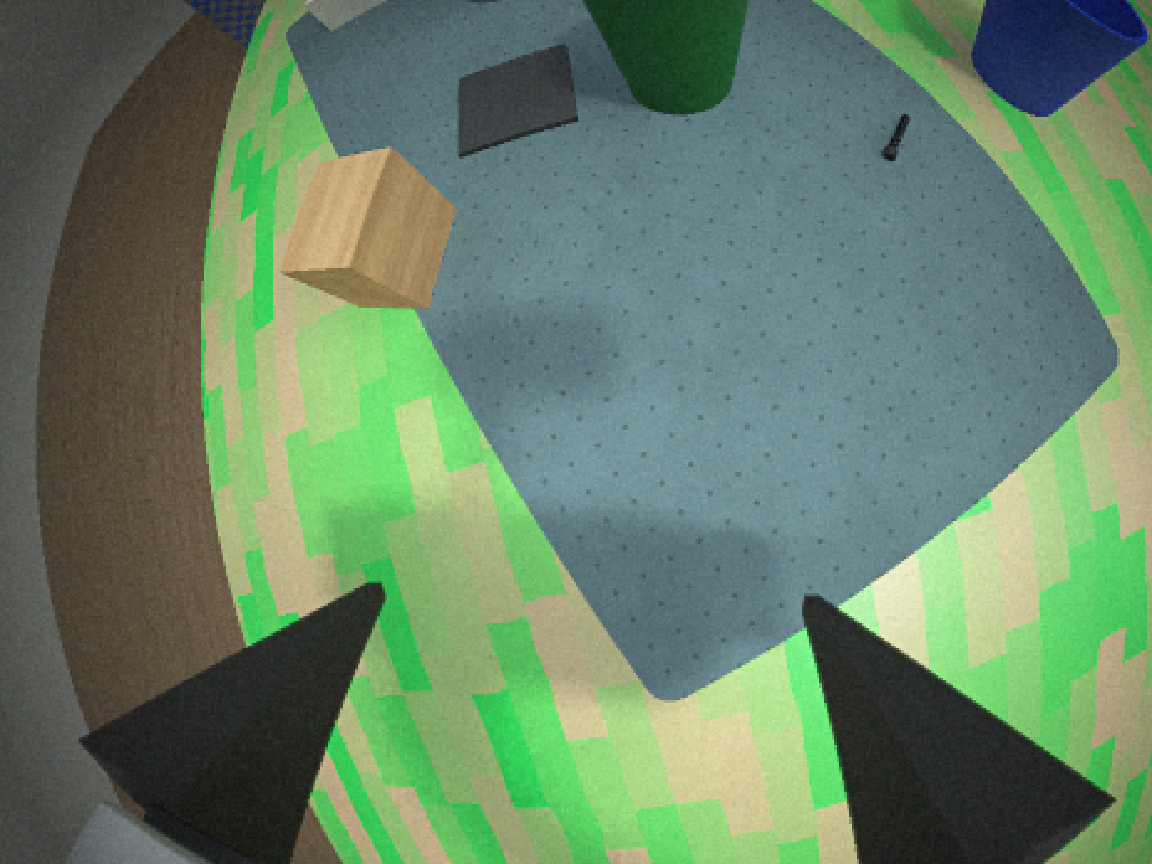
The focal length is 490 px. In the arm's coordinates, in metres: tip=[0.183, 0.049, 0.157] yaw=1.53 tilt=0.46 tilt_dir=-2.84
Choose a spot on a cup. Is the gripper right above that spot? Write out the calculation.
Cup: at (674, 48)
Spot straight below the gripper: (629, 559)
Gap right in the picture ≈ 0.021 m
Gap up in the picture ≈ 0.176 m
Picture right, in the arm's axes = (cos(yaw), sin(yaw)) = (cos(1.53), sin(1.53)) = (0.041, 0.999)
Picture up, in the arm's axes = (-sin(yaw), cos(yaw)) = (-0.999, 0.041)
Move = gap right × picture right + gap up × picture up = 0.021 × (0.041, 0.999) + 0.176 × (-0.999, 0.041) = (-0.175, 0.028) m
New position = tip + move = (0.183, 0.049) + (-0.175, 0.028) = (0.008, 0.077) m
Distance to move = √((-0.175)² + 0.028²) = 0.177 m
Lined up (within 0.02 m)? 0.177 ≥ 0.02, so no
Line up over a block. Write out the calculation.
Block: at (371, 232)
Spot straight below the gripper: (629, 559)
Gap right in the picture ≈ -0.085 m
Gap up in the picture ≈ 0.113 m
Picture right, in the arm's axes = (cos(yaw), sin(yaw)) = (cos(1.53), sin(1.53)) = (0.041, 0.999)
Picture up, in the arm's axes = (-sin(yaw), cos(yaw)) = (-0.999, 0.041)
Move = gap right × picture right + gap up × picture up = -0.085 × (0.041, 0.999) + 0.113 × (-0.999, 0.041) = (-0.116, -0.080) m
New position = tip + move = (0.183, 0.049) + (-0.116, -0.080) = (0.067, -0.031) m
Distance to move = √((-0.116)² + (-0.080)²) = 0.141 m
Lined up before moving (within 0.02 m)? 0.141 ≥ 0.02, so no
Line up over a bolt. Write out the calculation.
Bolt: at (895, 142)
Spot straight below the gripper: (629, 559)
Gap right in the picture ≈ 0.108 m
Gap up in the picture ≈ 0.167 m
Picture right, in the arm's axes = (cos(yaw), sin(yaw)) = (cos(1.53), sin(1.53)) = (0.041, 0.999)
Picture up, in the arm's axes = (-sin(yaw), cos(yaw)) = (-0.999, 0.041)
Move = gap right × picture right + gap up × picture up = 0.108 × (0.041, 0.999) + 0.167 × (-0.999, 0.041) = (-0.162, 0.115) m
New position = tip + move = (0.183, 0.049) + (-0.162, 0.115) = (0.021, 0.164) m
Distance to move = √((-0.162)² + 0.115²) = 0.199 m
Lined up before moving (within 0.02 m)? 0.199 ≥ 0.02, so no
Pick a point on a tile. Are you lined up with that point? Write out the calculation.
Tile: at (515, 100)
Spot straight below the gripper: (629, 559)
Gap right in the picture ≈ -0.056 m
Gap up in the picture ≈ 0.202 m
Picture right, in the arm's axes = (cos(yaw), sin(yaw)) = (cos(1.53), sin(1.53)) = (0.041, 0.999)
Picture up, in the arm's axes = (-sin(yaw), cos(yaw)) = (-0.999, 0.041)
Move = gap right × picture right + gap up × picture up = -0.056 × (0.041, 0.999) + 0.202 × (-0.999, 0.041) = (-0.204, -0.048) m
New position = tip + move = (0.183, 0.049) + (-0.204, -0.048) = (-0.021, 0.001) m
Distance to move = √((-0.204)² + (-0.048)²) = 0.210 m
Lined up (within 0.02 m)? 0.210 ≥ 0.02, so no
